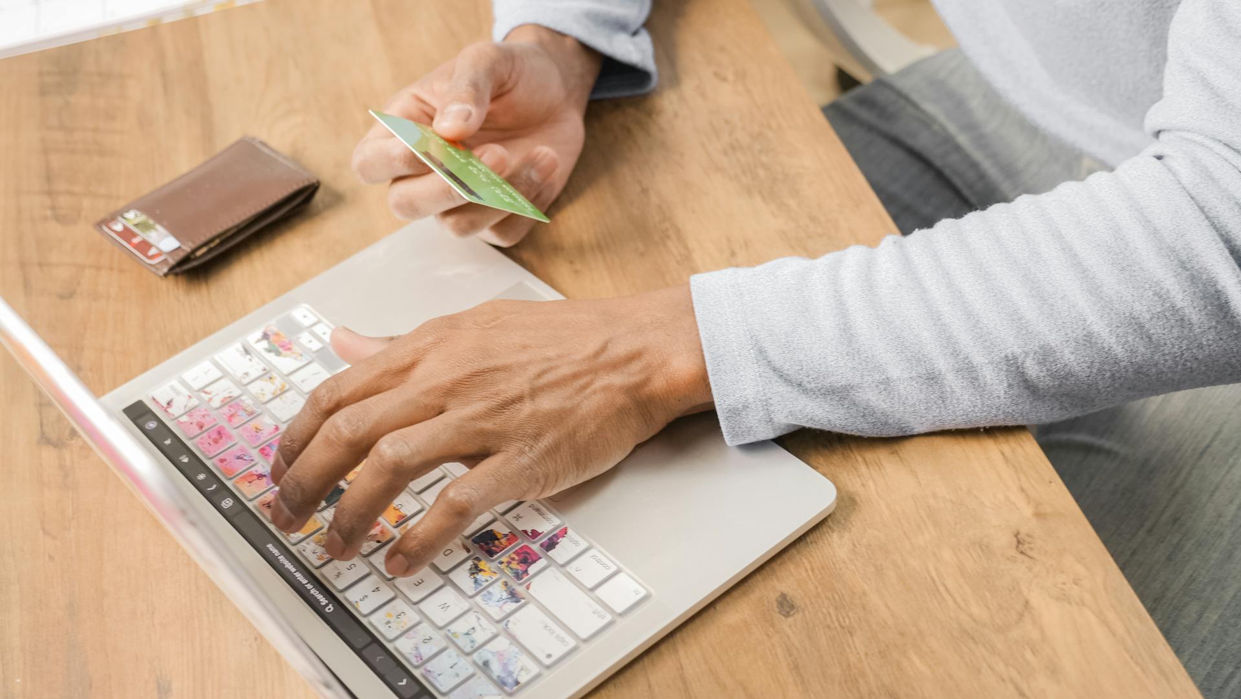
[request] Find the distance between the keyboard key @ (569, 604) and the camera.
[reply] That's 54.8 centimetres.
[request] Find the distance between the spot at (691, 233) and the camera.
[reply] That's 69.4 centimetres.
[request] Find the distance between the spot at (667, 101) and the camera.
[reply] That's 77.3 centimetres.
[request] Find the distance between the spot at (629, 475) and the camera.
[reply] That's 59.4 centimetres.
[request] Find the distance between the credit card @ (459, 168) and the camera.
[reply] That's 65.5 centimetres.
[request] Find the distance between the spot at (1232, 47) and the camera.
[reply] That's 58.7 centimetres.
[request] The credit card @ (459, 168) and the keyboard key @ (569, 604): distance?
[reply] I'd say 22.8 centimetres.
